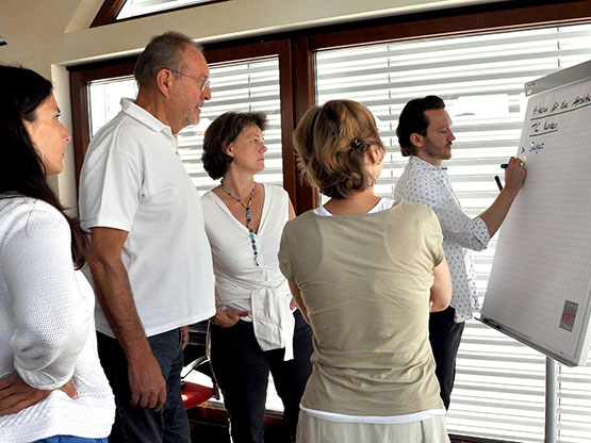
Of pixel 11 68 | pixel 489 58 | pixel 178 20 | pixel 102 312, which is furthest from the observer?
pixel 178 20

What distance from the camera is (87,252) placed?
1.29 metres

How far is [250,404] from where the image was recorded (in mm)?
2180

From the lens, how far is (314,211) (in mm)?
1470

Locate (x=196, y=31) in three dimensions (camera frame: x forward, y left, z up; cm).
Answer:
(314, 50, 96)

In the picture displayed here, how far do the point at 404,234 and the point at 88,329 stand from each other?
679 millimetres

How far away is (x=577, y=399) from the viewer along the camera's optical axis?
256cm

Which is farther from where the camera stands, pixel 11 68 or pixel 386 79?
pixel 386 79

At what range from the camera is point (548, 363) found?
5.90 ft

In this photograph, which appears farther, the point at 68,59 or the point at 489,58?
the point at 68,59

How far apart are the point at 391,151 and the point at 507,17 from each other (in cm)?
77

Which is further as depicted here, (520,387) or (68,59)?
(68,59)

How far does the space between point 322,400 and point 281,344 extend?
0.71 metres

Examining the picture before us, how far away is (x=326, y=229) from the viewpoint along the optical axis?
1.40 meters

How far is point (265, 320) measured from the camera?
2129 mm

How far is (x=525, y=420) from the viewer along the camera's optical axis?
2668 millimetres

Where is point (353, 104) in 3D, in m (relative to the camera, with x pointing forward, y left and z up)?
(1.46, -0.14, 0.28)

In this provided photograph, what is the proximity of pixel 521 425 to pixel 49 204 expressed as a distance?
2.31 meters

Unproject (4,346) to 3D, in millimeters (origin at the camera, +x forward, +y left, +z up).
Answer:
(1110, 508, -219)

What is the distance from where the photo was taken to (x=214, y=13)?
309cm

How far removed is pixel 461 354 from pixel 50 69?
273 cm

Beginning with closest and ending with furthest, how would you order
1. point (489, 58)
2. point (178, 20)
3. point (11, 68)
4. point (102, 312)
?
point (11, 68), point (102, 312), point (489, 58), point (178, 20)

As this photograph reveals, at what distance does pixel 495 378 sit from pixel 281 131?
154cm
